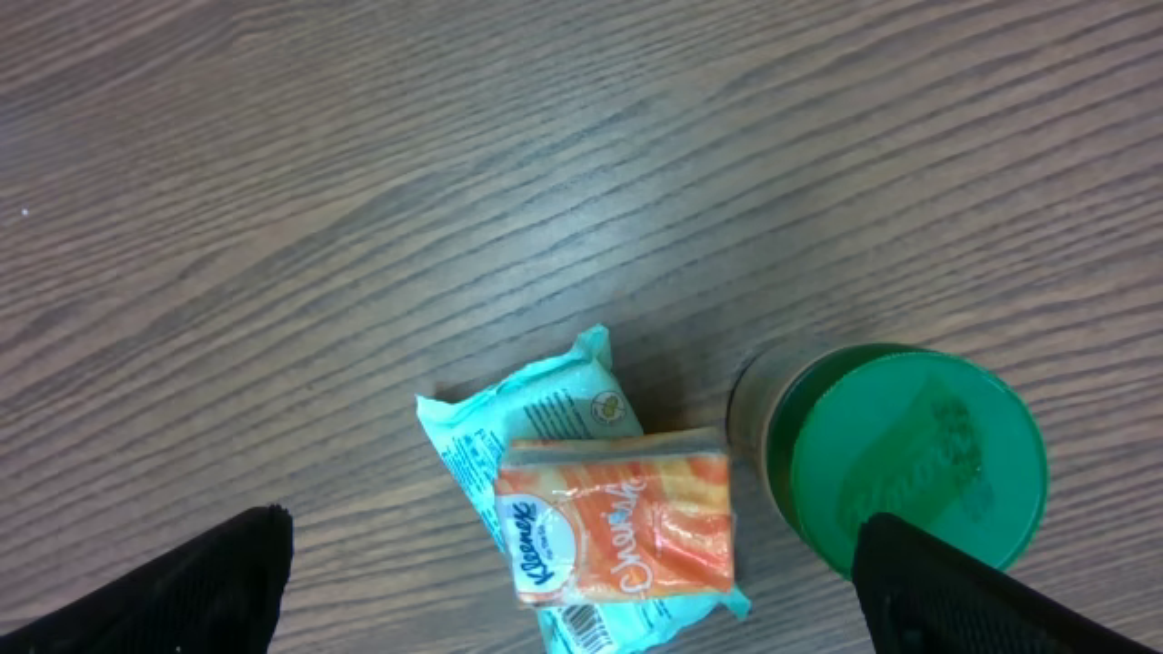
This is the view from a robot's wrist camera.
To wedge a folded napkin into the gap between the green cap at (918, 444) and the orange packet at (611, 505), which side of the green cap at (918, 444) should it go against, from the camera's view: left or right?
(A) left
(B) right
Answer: A
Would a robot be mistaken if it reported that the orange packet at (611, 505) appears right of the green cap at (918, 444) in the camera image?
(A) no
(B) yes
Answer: B
